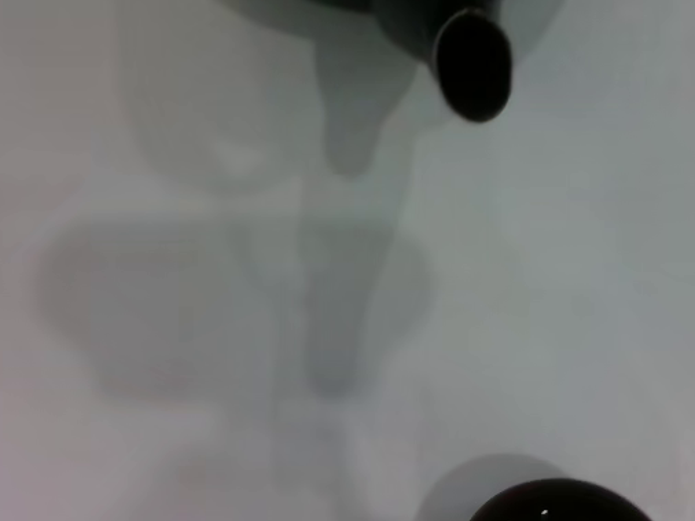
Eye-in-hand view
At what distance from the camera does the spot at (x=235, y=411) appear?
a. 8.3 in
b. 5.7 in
a.
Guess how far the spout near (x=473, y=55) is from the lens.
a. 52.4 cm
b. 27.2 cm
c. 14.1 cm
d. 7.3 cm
c.
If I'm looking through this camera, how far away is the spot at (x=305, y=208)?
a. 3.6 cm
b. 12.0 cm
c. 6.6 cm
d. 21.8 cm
d.
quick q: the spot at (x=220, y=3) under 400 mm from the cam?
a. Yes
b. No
a.
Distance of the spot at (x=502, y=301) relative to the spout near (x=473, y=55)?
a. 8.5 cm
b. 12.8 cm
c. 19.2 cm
a.
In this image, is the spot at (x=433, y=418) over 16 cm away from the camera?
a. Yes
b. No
a.
